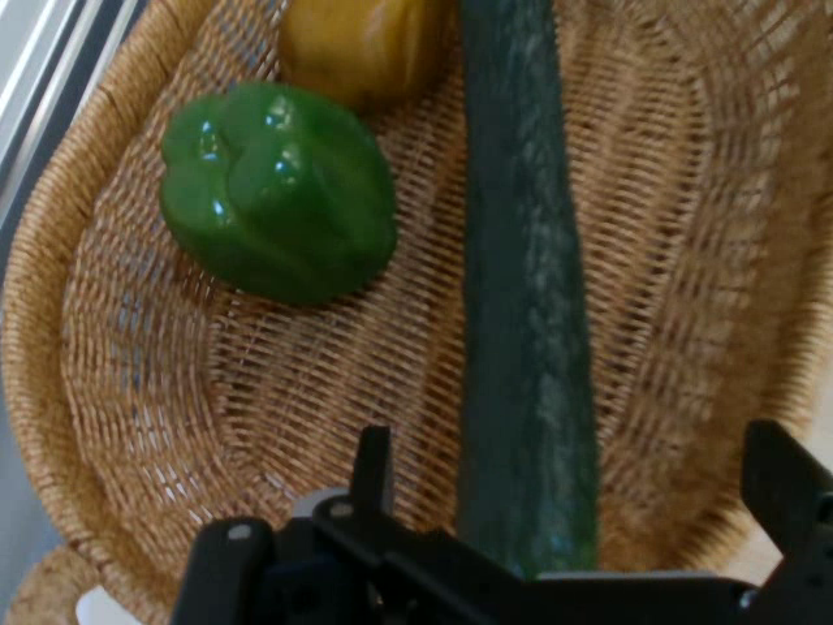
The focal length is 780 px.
Of the long dark green cucumber @ (529, 326) and the woven wicker basket @ (171, 430), nearest the camera position is the long dark green cucumber.
Side to side, the width of the green bell pepper @ (280, 194) is about 3in.
